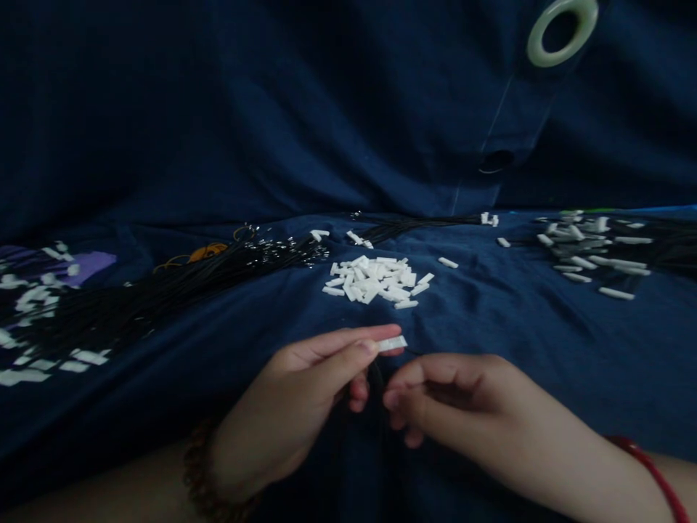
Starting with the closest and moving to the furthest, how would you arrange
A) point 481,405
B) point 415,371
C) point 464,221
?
point 481,405
point 415,371
point 464,221

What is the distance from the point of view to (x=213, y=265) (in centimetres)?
32.6

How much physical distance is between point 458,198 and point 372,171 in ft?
0.586

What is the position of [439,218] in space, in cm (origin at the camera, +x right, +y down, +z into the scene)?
(17.9, -11.3, 45.3)

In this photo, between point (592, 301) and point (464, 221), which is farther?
point (464, 221)

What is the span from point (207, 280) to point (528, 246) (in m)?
0.503

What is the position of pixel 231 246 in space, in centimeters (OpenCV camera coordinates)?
(-17.5, -2.9, 34.9)

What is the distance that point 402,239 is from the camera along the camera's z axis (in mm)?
409

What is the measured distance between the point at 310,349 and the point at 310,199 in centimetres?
35.8

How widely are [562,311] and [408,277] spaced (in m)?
0.185

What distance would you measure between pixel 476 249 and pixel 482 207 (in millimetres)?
140

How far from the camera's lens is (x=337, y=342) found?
161 millimetres

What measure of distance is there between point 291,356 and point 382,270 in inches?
8.15

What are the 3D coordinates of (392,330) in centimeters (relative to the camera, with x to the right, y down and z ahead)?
(3.1, 6.5, 16.2)

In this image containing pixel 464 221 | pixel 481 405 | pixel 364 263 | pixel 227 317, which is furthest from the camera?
pixel 464 221

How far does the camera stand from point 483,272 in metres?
0.330

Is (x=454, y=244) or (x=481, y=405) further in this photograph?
(x=454, y=244)

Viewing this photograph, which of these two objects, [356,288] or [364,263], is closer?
[356,288]

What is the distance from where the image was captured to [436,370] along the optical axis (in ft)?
0.468

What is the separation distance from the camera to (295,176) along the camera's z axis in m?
0.392

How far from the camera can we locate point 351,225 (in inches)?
17.37

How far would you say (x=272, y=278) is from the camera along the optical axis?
336 millimetres

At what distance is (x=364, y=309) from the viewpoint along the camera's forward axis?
0.936 ft
